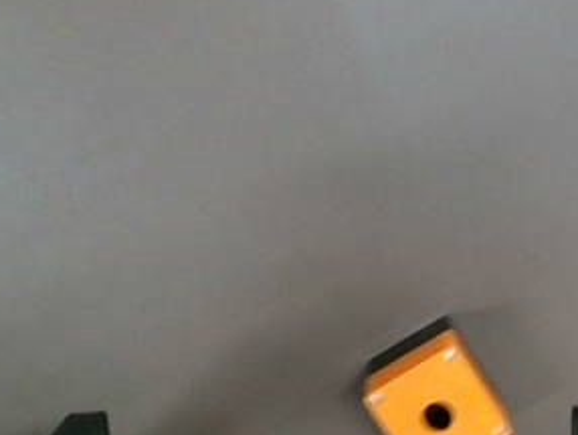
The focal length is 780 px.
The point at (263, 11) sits 561 millimeters from the camera.
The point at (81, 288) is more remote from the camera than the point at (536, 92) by 84 millimeters.
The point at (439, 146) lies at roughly 565 millimeters from the camera.
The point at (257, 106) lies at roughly 578 millimeters from the camera.
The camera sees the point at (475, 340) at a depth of 595 millimeters.
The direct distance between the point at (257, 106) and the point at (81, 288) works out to 196 millimeters.
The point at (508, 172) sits 562 millimeters from the camera.
